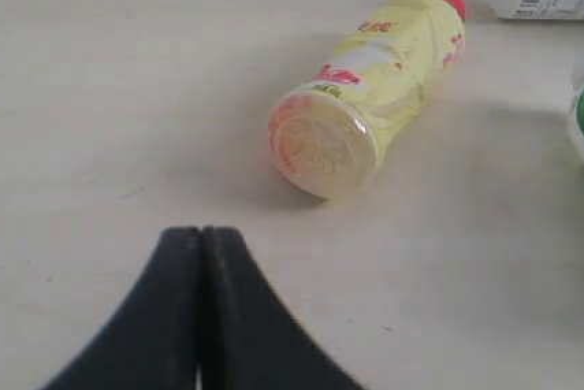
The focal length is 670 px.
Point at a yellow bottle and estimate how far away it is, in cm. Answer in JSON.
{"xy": [334, 125], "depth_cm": 32.5}
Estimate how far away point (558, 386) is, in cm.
28.4
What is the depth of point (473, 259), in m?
0.340
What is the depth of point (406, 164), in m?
0.399
